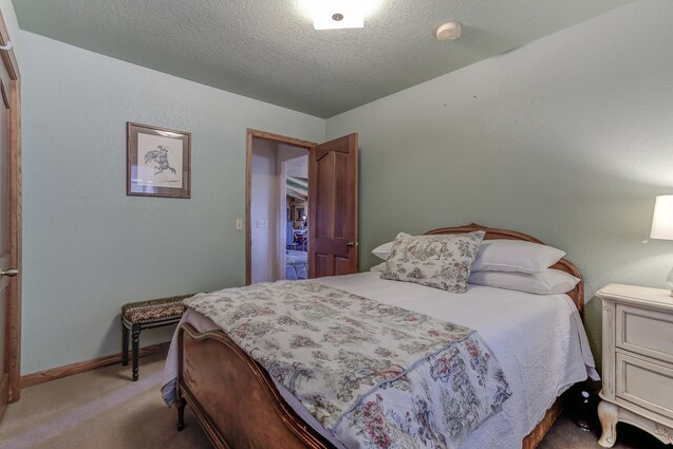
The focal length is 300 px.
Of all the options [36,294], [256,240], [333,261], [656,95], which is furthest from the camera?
[256,240]

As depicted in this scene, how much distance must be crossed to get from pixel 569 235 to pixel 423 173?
1.23 m

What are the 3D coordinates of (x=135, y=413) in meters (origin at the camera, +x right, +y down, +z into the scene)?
(-1.19, 1.13, 1.81)

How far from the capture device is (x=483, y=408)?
1.00 meters

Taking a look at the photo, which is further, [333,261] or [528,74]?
[333,261]

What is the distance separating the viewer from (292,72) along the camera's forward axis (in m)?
2.60

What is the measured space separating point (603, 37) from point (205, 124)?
3071 millimetres

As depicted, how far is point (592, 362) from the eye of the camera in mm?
1736

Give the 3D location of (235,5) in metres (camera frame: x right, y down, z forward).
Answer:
(-0.60, -1.30, 1.81)

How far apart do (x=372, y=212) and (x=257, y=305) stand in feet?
6.86

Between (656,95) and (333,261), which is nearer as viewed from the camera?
(656,95)

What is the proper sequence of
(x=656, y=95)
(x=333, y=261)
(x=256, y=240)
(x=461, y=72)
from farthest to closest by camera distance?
(x=256, y=240), (x=333, y=261), (x=461, y=72), (x=656, y=95)

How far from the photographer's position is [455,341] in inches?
42.2

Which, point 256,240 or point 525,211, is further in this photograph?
point 256,240

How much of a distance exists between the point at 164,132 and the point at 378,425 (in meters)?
2.81

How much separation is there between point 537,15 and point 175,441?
320 centimetres

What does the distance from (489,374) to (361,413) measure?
23.9 inches

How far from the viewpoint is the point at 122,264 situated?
2.47 meters

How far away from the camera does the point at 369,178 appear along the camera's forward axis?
3.36 m

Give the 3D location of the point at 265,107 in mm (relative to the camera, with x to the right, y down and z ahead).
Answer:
(-763, -1264, 3287)

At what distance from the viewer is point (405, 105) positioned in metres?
2.98

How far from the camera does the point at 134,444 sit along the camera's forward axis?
1566 mm

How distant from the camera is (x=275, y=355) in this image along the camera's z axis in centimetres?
98
